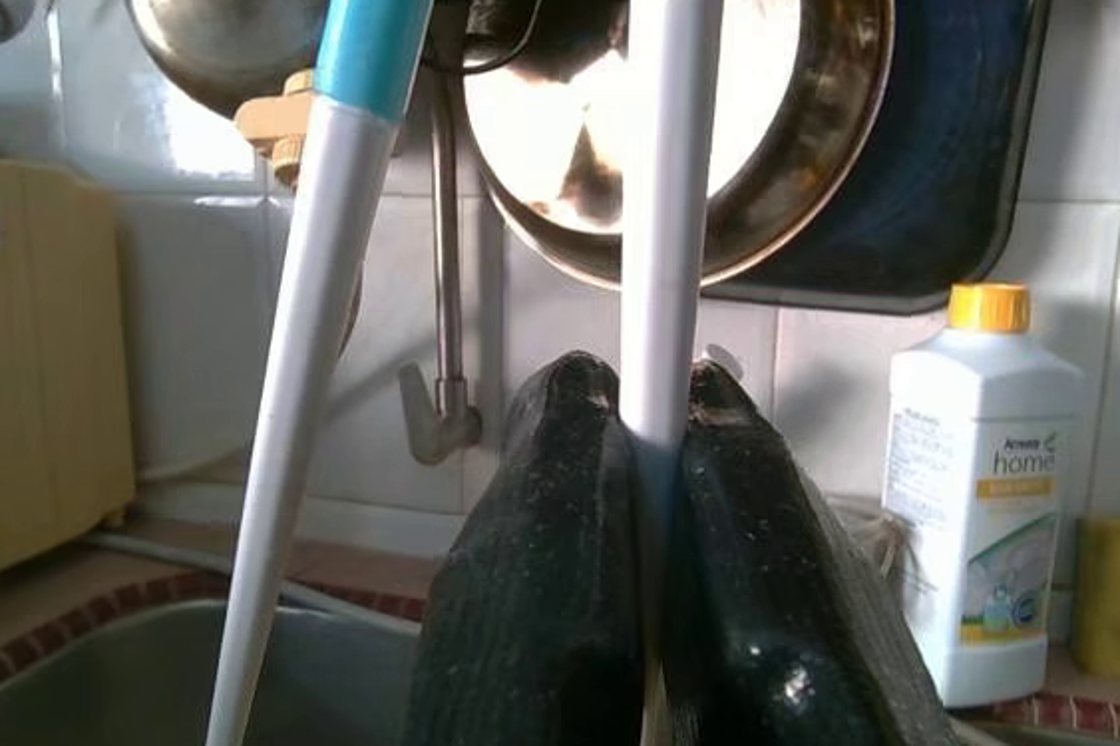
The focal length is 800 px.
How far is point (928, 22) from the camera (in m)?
0.421
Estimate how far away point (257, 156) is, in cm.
60.2
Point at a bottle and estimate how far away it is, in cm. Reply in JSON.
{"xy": [973, 498], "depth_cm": 40.6}
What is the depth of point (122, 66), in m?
0.619
